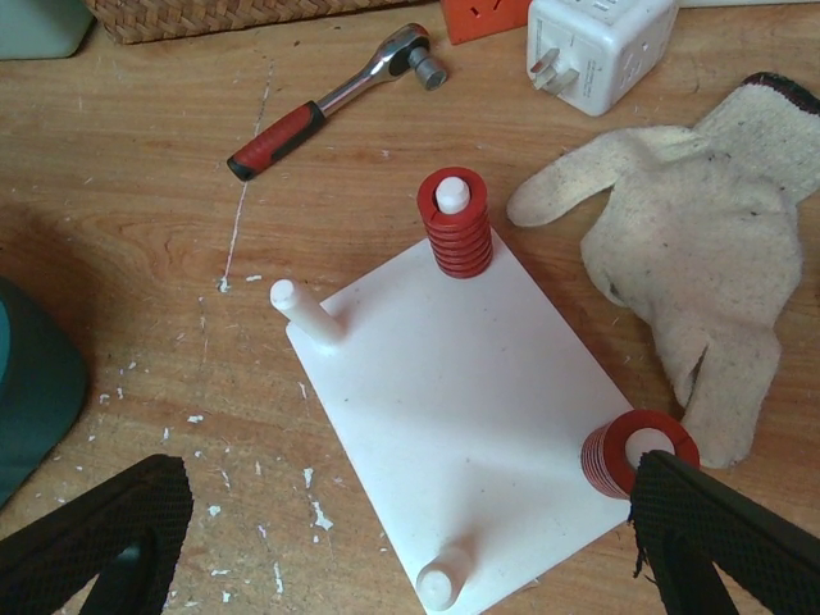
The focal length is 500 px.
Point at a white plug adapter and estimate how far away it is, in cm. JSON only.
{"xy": [600, 45], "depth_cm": 24.2}
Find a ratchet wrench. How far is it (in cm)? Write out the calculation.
Position in the image: (333, 103)
Endpoints: (246, 144), (431, 51)
Apparent size = √((431 - 246)² + (144 - 51)²) = 207 px
Real size ≈ 12.9 cm
Depth = focal length · real size / apparent size = 500 · 12.9 / 207 = 31.2 cm
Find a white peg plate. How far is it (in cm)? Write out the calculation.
Position in the image: (449, 385)
Endpoints: (380, 267), (561, 562)
Apparent size = √((561 - 380)² + (562 - 267)²) = 346 px
Real size ≈ 15.8 cm
Depth = focal length · real size / apparent size = 500 · 15.8 / 346 = 22.8 cm
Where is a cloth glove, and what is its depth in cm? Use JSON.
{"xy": [692, 244], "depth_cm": 22.4}
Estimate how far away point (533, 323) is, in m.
0.236
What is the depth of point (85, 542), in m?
0.067
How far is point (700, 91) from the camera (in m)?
0.281
